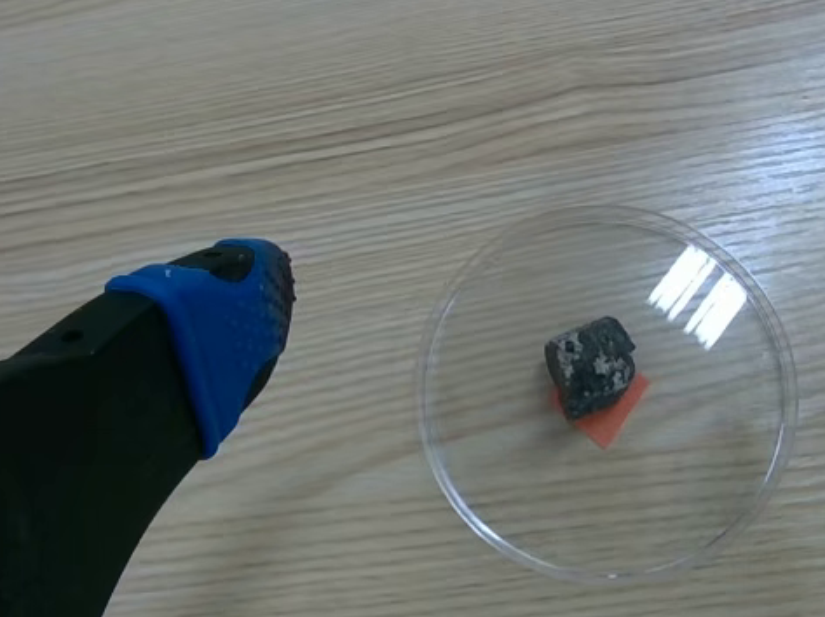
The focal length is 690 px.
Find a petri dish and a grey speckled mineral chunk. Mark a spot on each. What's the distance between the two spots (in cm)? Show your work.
Petri dish: pixel (639, 509), depth ≈ 16.7 cm
Grey speckled mineral chunk: pixel (590, 361), depth ≈ 16.4 cm
Difference across the image ≈ 3.9 cm
Depth difference = 16.7 - 16.4 = 0.3 cm
Total distance = sqrt(difference across the image^2 + depth difference^2) = sqrt(3.9^2 + 0.3^2) = 3.9 cm
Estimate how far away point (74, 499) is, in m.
0.07
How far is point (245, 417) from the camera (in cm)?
18.4
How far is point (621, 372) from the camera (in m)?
0.17
